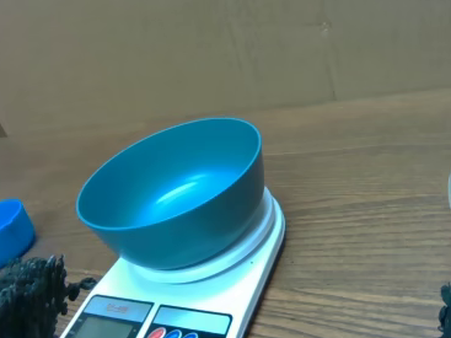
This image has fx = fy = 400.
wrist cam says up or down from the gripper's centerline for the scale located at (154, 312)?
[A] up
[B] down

[B] down

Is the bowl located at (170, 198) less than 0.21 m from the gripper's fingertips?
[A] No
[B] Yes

[A] No

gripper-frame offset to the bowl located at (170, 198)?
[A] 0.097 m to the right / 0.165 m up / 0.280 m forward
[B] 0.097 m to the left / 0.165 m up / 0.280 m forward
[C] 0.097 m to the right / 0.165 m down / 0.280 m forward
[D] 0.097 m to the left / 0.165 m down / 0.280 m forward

[D] 0.097 m to the left / 0.165 m down / 0.280 m forward

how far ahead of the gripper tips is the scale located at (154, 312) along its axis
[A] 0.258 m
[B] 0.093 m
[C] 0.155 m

[C] 0.155 m

